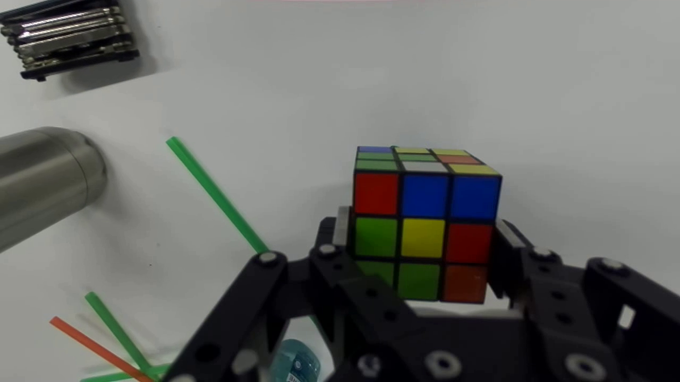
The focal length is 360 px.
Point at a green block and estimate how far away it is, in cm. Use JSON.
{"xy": [374, 229], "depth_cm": 15.0}
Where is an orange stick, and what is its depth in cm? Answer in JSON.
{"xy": [71, 332], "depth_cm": 37.0}
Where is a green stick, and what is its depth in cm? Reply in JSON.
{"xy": [180, 150], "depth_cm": 27.9}
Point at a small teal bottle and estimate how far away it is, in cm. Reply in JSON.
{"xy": [296, 366], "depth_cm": 32.2}
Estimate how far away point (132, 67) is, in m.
0.263
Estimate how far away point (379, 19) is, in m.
0.220
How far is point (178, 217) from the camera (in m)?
0.313
